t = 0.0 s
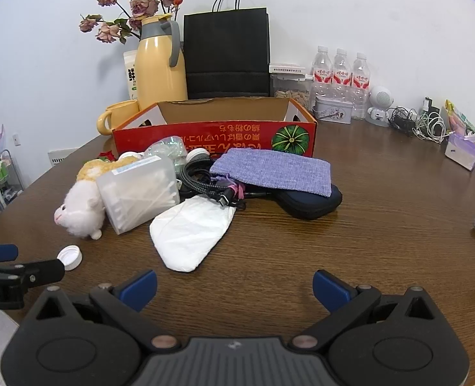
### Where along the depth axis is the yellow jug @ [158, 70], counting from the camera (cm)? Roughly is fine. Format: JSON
{"result_cm": 53}

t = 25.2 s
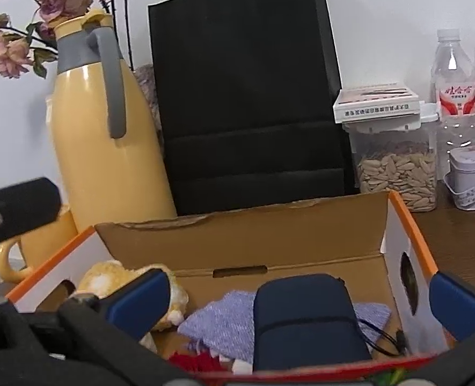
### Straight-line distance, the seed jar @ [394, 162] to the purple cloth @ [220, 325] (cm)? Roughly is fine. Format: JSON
{"result_cm": 29}

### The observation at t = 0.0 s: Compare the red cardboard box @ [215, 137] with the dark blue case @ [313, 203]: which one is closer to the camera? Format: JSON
{"result": "dark blue case"}

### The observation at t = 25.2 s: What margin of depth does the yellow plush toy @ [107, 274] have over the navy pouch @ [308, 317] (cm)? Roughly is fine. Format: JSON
{"result_cm": 9}

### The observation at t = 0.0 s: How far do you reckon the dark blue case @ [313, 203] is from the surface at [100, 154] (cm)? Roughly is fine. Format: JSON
{"result_cm": 32}

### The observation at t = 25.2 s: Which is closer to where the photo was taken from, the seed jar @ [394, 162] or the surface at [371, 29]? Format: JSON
{"result": "seed jar @ [394, 162]"}

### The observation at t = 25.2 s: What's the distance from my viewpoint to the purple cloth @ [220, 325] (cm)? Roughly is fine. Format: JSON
{"result_cm": 30}

